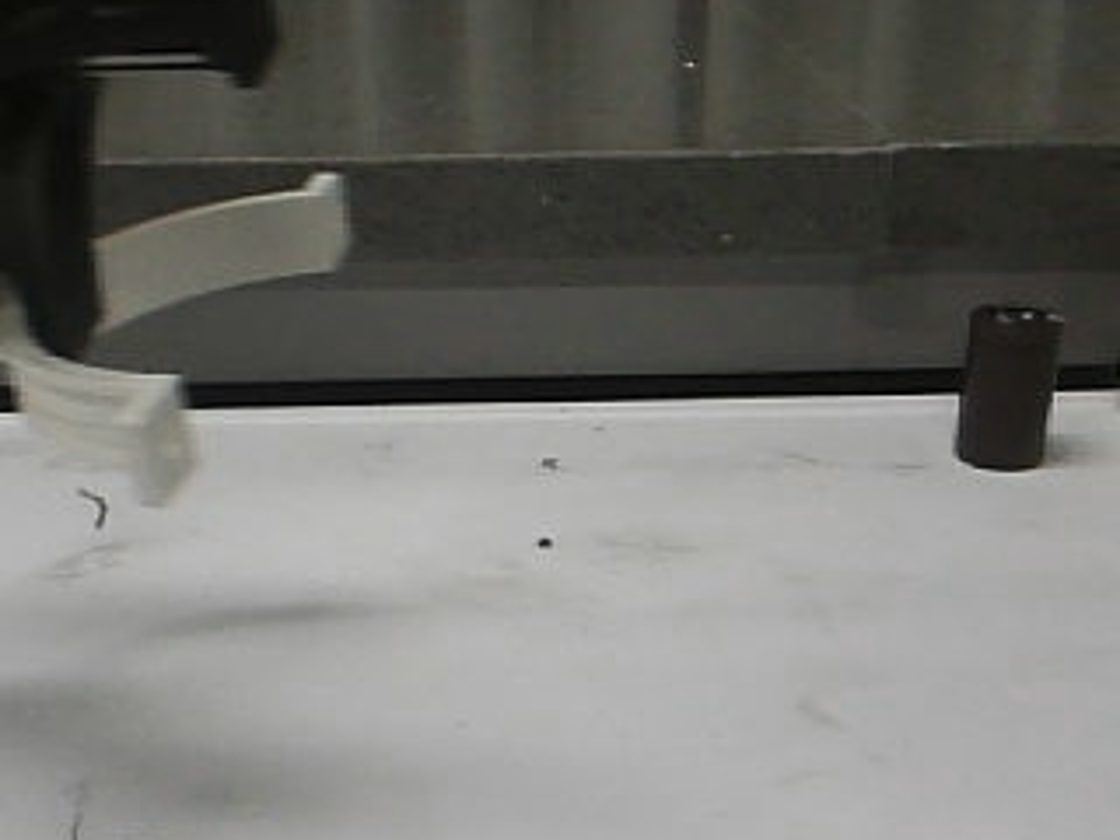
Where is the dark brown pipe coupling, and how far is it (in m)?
(1013, 351), 0.574 m
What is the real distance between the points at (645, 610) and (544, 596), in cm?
3.1
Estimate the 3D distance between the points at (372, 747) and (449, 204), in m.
0.250
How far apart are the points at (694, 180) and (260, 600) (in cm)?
22.8
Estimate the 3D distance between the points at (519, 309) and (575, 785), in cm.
27.5
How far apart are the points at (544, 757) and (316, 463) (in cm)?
21.1
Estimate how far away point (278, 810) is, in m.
0.418
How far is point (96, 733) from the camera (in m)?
0.448
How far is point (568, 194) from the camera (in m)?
0.618
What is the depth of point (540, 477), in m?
0.601
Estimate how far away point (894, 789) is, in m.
0.420
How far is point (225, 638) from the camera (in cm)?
50.0
